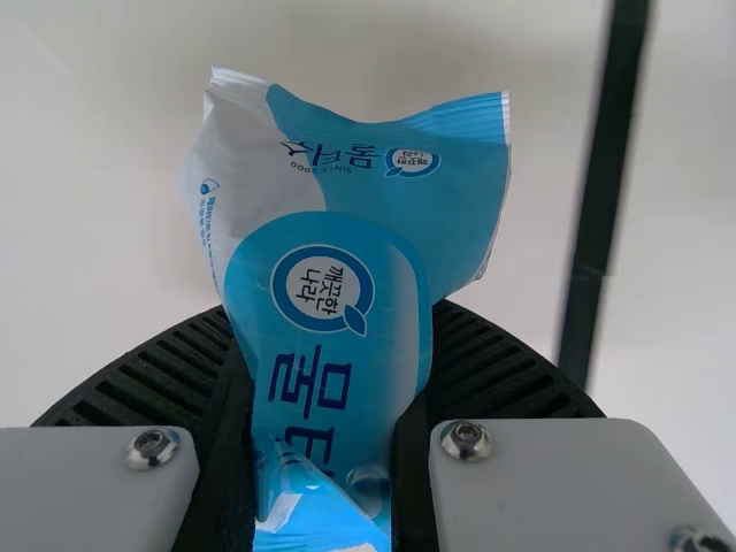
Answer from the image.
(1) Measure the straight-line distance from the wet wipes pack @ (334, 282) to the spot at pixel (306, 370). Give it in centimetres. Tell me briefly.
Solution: Around 1.7 cm.
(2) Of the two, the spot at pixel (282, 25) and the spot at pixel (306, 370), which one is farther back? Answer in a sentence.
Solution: It would be the spot at pixel (282, 25).
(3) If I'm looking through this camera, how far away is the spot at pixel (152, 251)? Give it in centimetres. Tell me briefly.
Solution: Estimated at 20.4 cm.
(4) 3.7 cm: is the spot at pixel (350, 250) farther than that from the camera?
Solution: Yes
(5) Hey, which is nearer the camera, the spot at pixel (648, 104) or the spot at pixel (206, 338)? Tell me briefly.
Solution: The spot at pixel (206, 338), it seems.
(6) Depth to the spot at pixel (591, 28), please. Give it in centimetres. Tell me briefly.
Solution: Roughly 19.0 cm.
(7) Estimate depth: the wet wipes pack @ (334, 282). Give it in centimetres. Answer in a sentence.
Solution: The camera is 8.5 cm from the wet wipes pack @ (334, 282).
